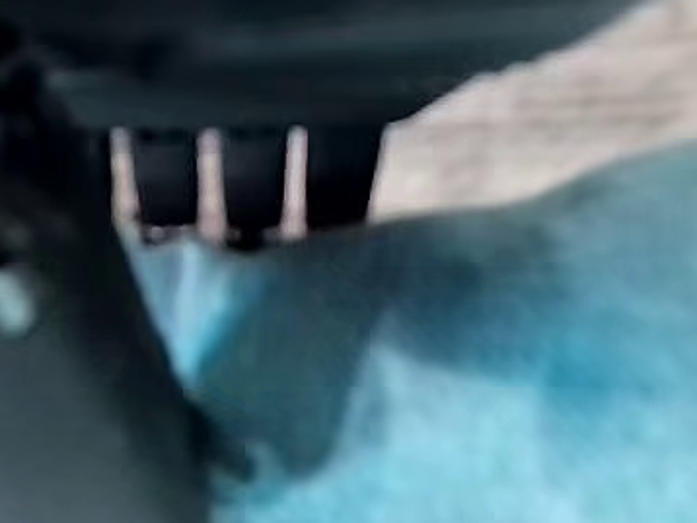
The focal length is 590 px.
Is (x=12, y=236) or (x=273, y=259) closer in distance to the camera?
(x=12, y=236)

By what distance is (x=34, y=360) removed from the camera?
0.066 metres

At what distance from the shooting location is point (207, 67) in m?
0.064

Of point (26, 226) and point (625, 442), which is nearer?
point (26, 226)

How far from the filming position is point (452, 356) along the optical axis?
110mm

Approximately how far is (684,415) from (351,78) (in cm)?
7.1

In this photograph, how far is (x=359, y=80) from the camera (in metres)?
0.072

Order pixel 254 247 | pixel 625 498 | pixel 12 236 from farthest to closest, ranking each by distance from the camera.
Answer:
pixel 254 247 > pixel 625 498 > pixel 12 236

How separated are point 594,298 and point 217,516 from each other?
2.93 inches

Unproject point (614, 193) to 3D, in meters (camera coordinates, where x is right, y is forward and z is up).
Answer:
(0.041, 0.103, 0.011)

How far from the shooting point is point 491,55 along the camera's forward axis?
0.068m

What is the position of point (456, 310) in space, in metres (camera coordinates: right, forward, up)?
(0.019, 0.111, -0.009)

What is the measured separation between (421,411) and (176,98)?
7.0 centimetres

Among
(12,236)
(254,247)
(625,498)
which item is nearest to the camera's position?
(12,236)

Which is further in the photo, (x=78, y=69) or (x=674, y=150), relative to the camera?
(x=674, y=150)

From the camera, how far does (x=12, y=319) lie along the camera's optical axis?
6.2 centimetres

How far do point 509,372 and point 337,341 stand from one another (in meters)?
0.029

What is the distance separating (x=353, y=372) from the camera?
0.367 feet

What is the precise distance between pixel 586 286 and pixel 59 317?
3.22 inches

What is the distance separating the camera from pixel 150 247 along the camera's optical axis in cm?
12.2

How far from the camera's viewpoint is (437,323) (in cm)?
11.2

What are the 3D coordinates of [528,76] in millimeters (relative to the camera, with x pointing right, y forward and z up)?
(69, 246, 73)

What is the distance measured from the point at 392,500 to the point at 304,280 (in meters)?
0.042
